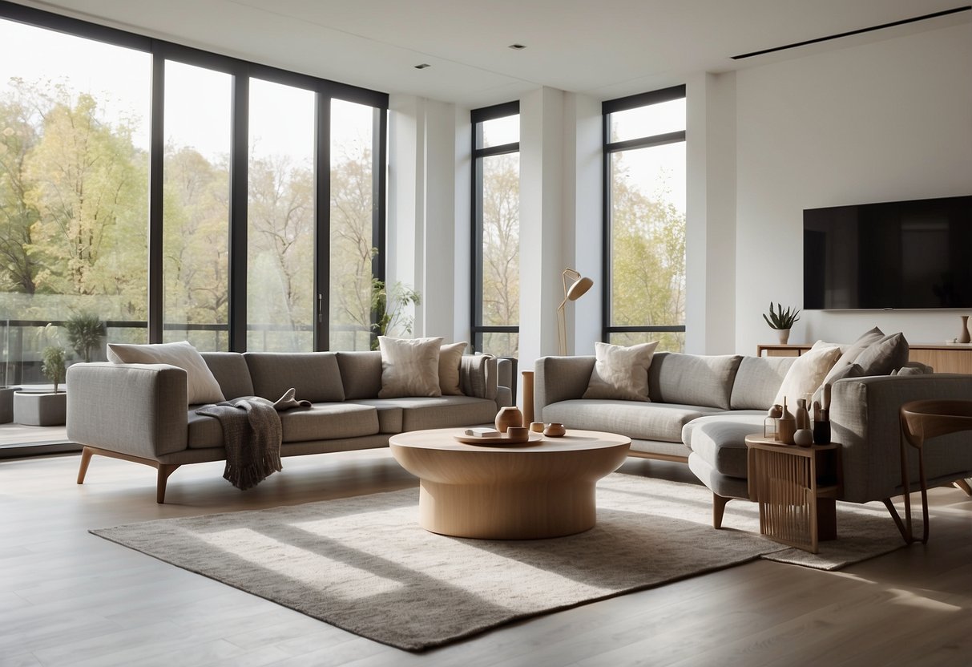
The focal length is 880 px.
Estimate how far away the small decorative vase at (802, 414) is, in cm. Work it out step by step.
Edge pixels: (800, 398), (803, 429)
Physical span ≈ 12.0 cm
Apparent span = sqrt((803 - 800)^2 + (429 - 398)^2) = 31 px
Distance = focal length * physical span / apparent span = 880 * 12.0 / 31 = 340.6 cm
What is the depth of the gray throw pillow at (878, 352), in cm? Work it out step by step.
Edge pixels: (854, 363), (904, 337)
Physical span ≈ 24.4 cm
Apparent span = sqrt((904 - 854)^2 + (363 - 337)^2) = 56 px
Distance = focal length * physical span / apparent span = 880 * 24.4 / 56 = 383.4 cm
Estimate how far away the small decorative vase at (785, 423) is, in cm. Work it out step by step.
Edge pixels: (787, 396), (784, 444)
Physical span ≈ 18.2 cm
Apparent span = sqrt((787 - 784)^2 + (444 - 396)^2) = 48 px
Distance = focal length * physical span / apparent span = 880 * 18.2 / 48 = 333.7 cm
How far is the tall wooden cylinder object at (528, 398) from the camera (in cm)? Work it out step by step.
Edge pixels: (528, 370), (527, 426)
Physical span ≈ 40.5 cm
Apparent span = sqrt((528 - 527)^2 + (426 - 370)^2) = 56 px
Distance = focal length * physical span / apparent span = 880 * 40.5 / 56 = 636.4 cm
